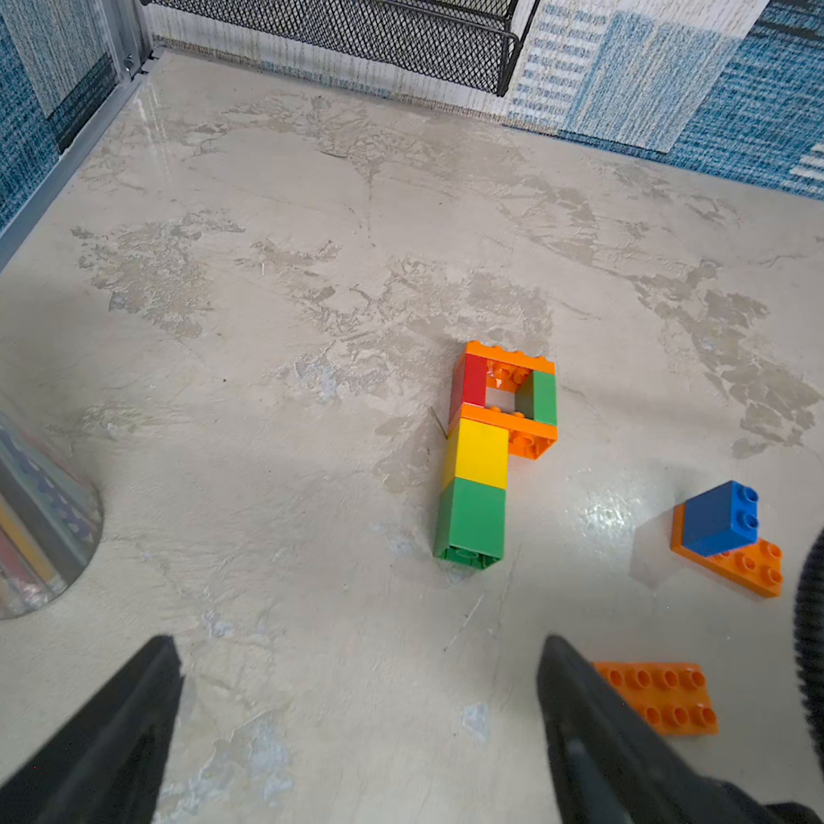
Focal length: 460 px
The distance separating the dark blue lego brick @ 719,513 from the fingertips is 277 mm.
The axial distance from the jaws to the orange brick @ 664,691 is 97 mm.
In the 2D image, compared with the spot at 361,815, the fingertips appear higher.
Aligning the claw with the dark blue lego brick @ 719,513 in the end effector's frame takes 213 mm right and 91 mm down.
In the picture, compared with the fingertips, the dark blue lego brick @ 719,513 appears higher.
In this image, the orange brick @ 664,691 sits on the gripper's right.
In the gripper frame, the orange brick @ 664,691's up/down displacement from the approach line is 163 mm down.
